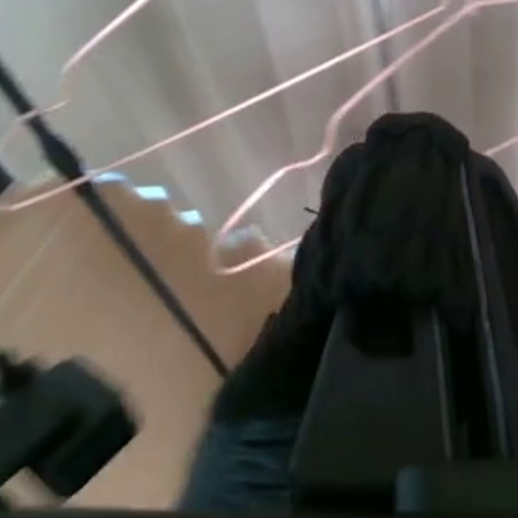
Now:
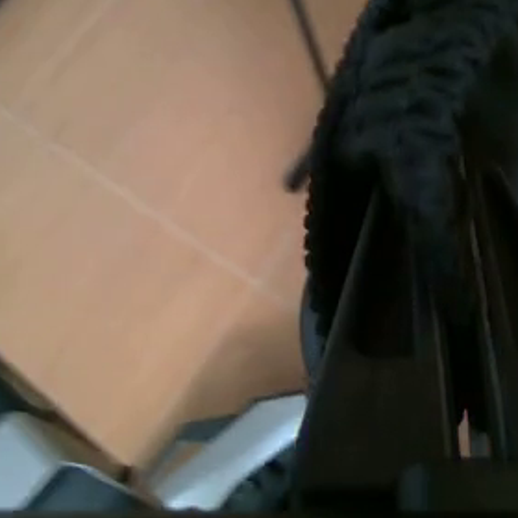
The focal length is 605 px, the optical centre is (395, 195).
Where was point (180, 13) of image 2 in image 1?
[66, 314]
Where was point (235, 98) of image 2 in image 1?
[130, 392]
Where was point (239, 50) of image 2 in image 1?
[130, 340]
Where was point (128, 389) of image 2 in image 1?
out of view
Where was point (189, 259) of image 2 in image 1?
out of view
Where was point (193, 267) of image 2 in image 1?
out of view
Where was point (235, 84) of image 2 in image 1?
[129, 376]
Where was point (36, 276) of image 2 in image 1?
out of view
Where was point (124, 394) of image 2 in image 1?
out of view
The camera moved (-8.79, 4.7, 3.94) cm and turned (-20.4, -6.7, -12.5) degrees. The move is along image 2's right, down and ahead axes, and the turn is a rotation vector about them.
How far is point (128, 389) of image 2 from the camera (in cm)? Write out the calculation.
In image 1: out of view, so can't triangulate
Depth by eye ≈ 125.2 cm
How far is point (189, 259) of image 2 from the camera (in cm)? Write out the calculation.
In image 1: out of view, so can't triangulate
Depth by eye ≈ 134.8 cm
